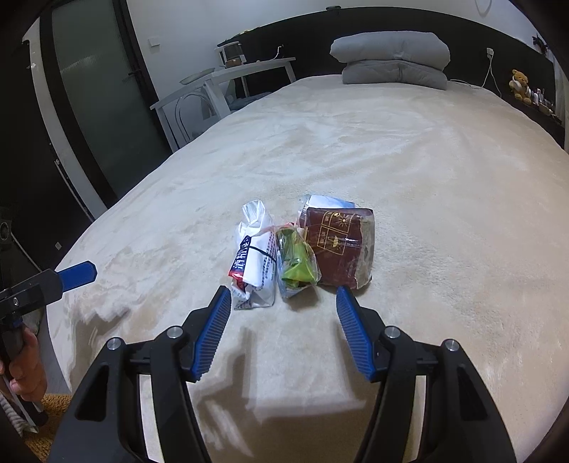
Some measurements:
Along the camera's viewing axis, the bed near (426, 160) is two hundred thirty-eight millimetres out.
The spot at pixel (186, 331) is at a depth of seventy-six millimetres.
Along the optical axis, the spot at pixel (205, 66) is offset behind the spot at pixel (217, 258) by one thousand one hundred eighty-three millimetres.
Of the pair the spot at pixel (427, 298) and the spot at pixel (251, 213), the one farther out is the spot at pixel (251, 213).
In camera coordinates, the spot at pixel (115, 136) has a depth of nine hundred sixty-seven millimetres.
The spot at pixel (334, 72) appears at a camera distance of one thousand two hundred eighty-eight millimetres.
